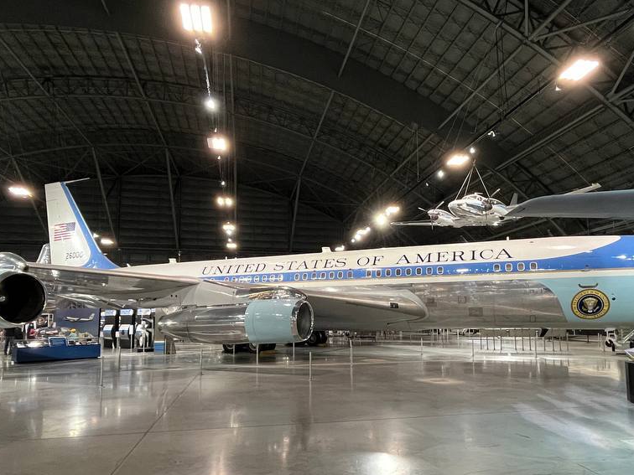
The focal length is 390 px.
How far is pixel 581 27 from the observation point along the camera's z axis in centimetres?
1244

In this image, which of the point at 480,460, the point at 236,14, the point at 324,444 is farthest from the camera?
the point at 236,14

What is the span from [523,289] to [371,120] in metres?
15.2

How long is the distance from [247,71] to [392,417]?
797 inches

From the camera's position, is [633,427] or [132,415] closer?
[633,427]

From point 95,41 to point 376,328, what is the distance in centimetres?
1863

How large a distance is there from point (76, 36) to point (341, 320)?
18106 millimetres

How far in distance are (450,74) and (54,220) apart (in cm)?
1591

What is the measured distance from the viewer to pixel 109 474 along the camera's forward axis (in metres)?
3.15

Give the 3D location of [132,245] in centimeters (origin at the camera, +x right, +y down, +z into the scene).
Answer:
(-1542, 98, 3468)

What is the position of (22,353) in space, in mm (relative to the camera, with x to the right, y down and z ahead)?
(-8433, 3447, 11683)

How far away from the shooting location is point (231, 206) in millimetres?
33511

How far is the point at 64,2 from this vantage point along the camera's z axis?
56.1 feet

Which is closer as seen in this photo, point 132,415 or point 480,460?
point 480,460

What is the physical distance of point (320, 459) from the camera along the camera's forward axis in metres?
3.36

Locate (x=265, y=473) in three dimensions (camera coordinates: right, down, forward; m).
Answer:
(-0.41, 1.96, 3.06)

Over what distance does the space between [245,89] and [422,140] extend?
393 inches

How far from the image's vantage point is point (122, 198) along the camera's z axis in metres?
34.5

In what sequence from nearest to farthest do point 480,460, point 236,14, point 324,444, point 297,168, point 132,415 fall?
point 480,460, point 324,444, point 132,415, point 236,14, point 297,168

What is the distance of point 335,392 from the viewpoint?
21.3 ft

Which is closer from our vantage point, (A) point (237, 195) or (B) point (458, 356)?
(B) point (458, 356)

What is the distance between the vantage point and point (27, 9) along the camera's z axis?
16936mm

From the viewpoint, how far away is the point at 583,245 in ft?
31.0
